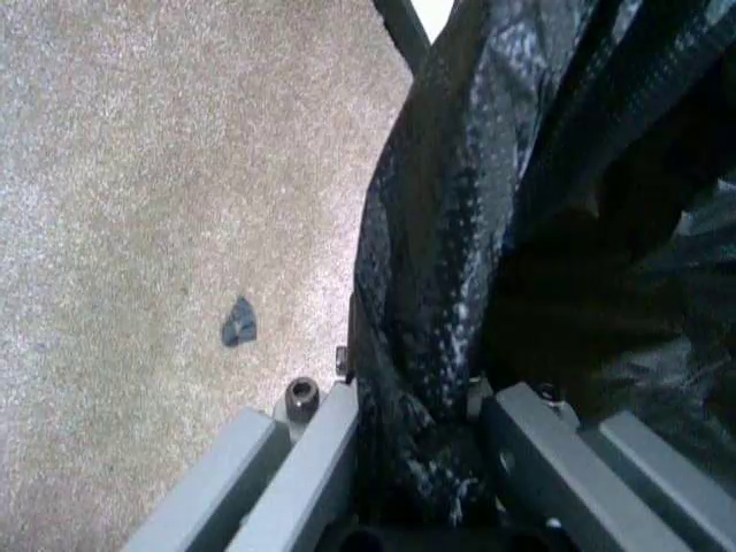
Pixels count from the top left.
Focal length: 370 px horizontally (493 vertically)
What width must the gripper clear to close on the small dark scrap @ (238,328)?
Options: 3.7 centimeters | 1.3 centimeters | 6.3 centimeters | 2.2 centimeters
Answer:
3.7 centimeters
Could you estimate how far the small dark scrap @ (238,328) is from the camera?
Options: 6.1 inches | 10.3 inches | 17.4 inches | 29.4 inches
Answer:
17.4 inches
